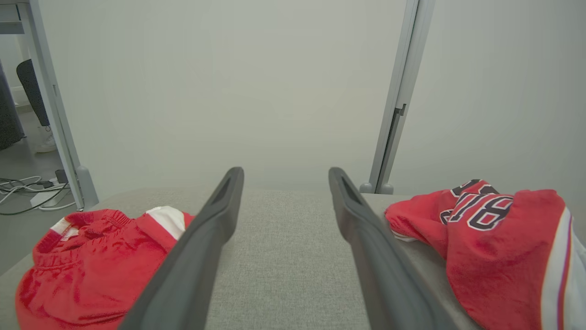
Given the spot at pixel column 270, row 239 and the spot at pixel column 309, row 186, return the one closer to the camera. spot at pixel column 270, row 239
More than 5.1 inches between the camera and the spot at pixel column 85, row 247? Yes
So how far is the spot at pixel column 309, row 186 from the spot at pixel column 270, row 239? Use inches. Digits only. 17.6
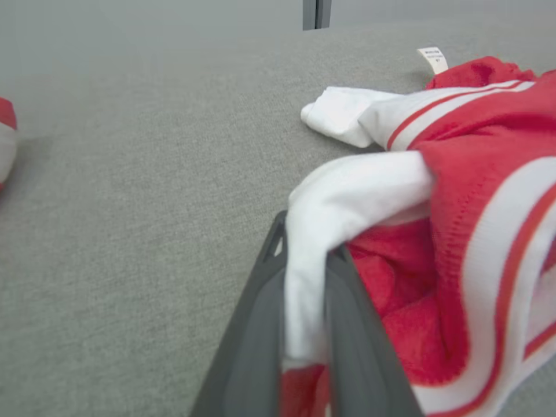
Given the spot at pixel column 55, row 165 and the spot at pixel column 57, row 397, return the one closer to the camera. spot at pixel column 57, row 397
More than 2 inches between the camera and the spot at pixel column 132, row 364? Yes
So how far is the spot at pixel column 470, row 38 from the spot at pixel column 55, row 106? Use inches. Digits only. 16.9
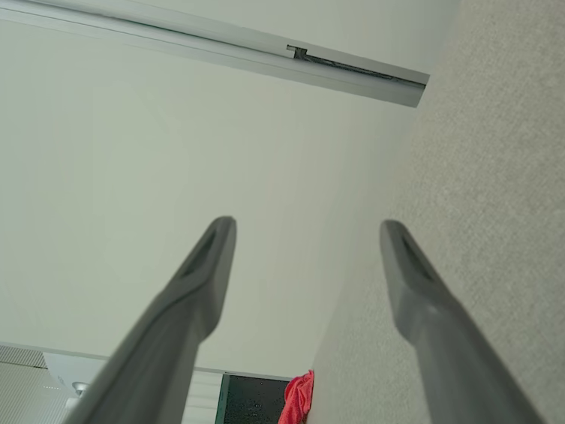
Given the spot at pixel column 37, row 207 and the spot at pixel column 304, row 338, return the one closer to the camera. spot at pixel column 37, row 207
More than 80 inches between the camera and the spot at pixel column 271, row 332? No
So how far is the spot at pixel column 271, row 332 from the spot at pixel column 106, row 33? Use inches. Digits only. 33.0
